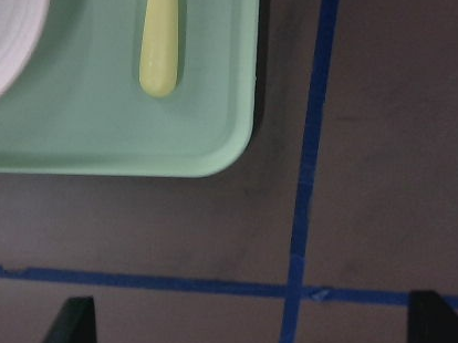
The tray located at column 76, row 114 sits 0.18m from the gripper's fingertips.
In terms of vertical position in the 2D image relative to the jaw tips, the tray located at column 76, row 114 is further up.
